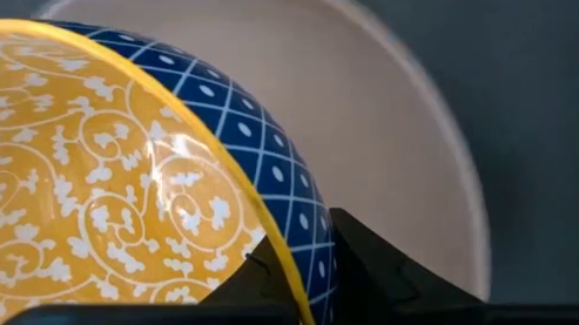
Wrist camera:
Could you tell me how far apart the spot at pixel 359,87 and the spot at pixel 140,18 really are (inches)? Estimated: 4.4 inches.
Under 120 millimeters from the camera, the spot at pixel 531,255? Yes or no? no
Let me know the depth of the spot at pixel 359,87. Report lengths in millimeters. Maybe 162 millimeters.
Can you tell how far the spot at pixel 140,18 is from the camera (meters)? About 0.184 meters.
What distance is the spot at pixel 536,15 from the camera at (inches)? I'd estimate 5.6 inches.
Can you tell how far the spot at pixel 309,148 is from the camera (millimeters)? About 171 millimeters.
